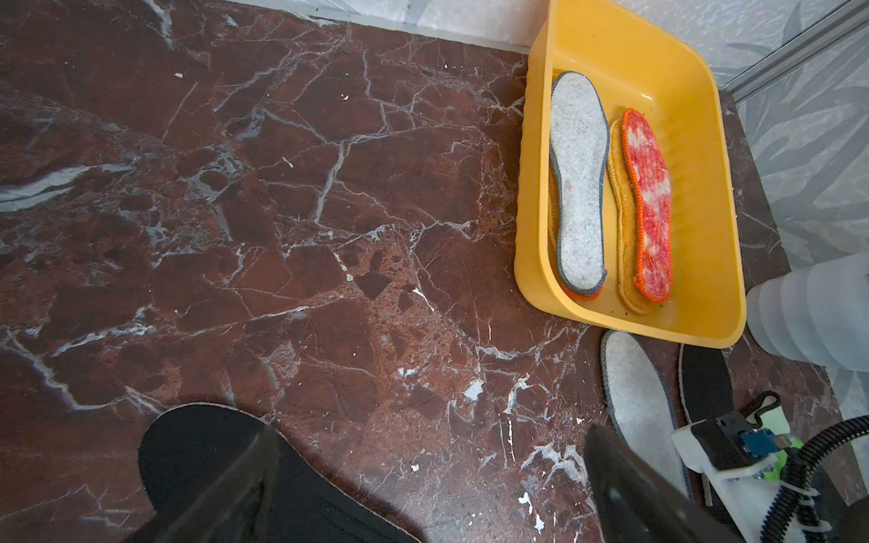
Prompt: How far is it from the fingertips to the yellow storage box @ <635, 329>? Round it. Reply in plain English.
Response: 24 cm in a straight line.

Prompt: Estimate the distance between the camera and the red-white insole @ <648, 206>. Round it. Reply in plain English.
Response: Looks like 37 cm.

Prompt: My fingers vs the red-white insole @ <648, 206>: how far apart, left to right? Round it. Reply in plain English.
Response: I'd say 26 cm right.

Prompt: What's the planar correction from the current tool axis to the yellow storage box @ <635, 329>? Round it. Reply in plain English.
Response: Move the gripper 17 cm right and 7 cm down.

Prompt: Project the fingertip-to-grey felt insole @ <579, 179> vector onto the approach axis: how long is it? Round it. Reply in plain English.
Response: Approximately 27 cm.

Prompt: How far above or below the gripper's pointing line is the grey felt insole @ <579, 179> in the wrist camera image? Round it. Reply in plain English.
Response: Target offset 2 cm up.

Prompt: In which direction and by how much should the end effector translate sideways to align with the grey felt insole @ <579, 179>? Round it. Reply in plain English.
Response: Best guess: 16 cm right.

